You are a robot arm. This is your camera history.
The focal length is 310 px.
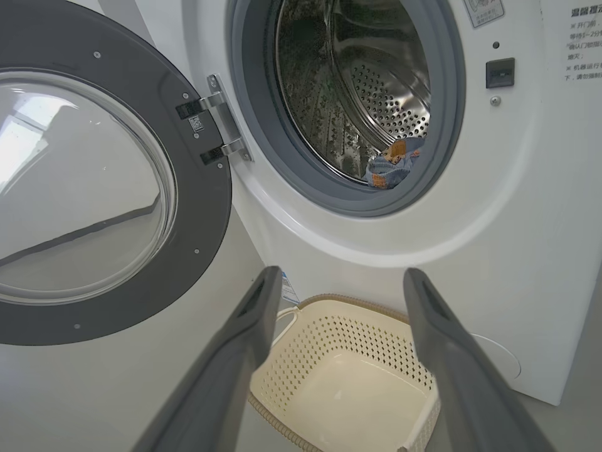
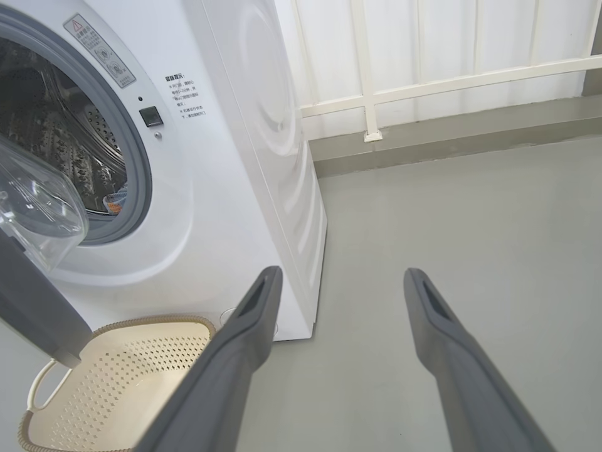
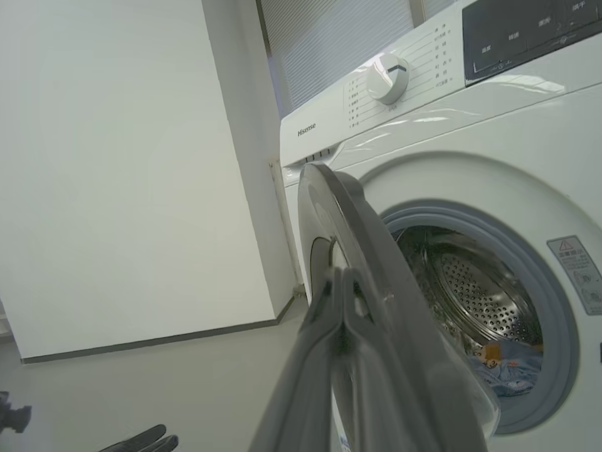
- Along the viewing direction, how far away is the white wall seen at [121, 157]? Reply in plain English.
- I'd estimate 1.629m.
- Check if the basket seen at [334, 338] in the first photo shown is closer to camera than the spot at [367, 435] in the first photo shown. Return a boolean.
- false
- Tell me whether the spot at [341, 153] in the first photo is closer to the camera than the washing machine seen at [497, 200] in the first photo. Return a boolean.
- false
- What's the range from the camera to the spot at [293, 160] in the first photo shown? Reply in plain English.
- It's 0.507m away.
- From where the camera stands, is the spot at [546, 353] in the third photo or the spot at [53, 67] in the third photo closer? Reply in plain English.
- The spot at [546, 353] in the third photo, I think.
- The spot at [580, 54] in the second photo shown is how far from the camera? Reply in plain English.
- I'd say 0.942m.
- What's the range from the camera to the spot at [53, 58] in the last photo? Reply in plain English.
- I'd say 1.576m.
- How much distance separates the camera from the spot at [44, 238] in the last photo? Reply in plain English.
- Somewhere near 1.796m.
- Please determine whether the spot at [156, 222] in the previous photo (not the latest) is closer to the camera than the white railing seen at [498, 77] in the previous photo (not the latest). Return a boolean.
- true
